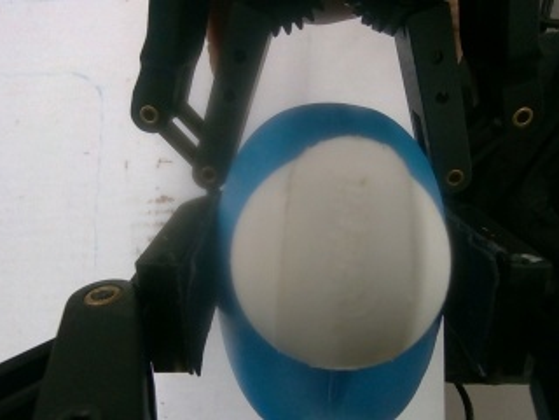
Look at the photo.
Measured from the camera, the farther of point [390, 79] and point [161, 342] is point [390, 79].
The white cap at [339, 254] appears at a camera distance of 6.4cm.
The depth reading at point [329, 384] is 7.6cm.
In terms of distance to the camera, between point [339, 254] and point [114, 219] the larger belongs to point [114, 219].
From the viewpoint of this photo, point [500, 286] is 6.8cm away.
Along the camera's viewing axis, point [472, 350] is 7.7cm out.
